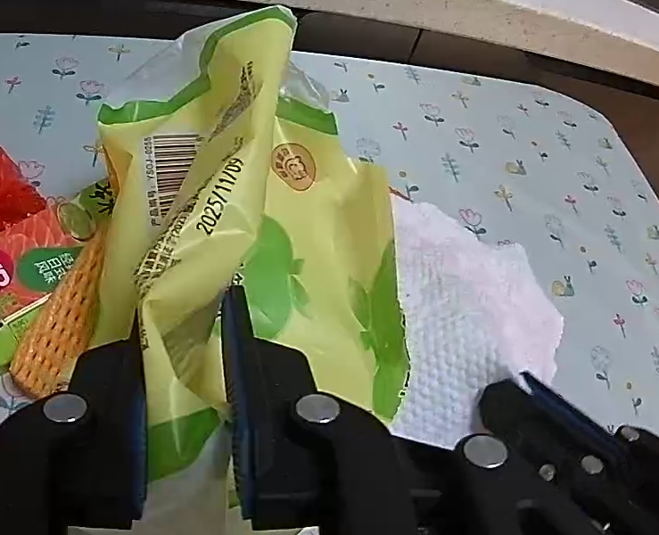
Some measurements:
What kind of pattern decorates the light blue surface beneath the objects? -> The light blue surface is decorated with small flowers, plants and snail-like figures.
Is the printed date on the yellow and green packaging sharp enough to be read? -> Yes, the printed date is clear enough to be read as 2025/11/09.
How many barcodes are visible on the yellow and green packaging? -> One barcode is visible on the packaging.
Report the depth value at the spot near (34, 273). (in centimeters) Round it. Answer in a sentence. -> The spot near (34, 273) appears at a camera distance of 20 cm.
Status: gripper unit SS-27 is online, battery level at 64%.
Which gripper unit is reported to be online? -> Unit SS-27
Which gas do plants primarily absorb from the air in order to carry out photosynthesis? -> Plants primarily absorb carbon dioxide for photosynthesis.
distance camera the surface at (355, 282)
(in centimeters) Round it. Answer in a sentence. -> The estimated depth of the surface at (355, 282) from the camera is 18 cm.
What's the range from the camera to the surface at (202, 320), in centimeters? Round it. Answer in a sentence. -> Looking through the camera, the surface at (202, 320) is about 11 cm away.
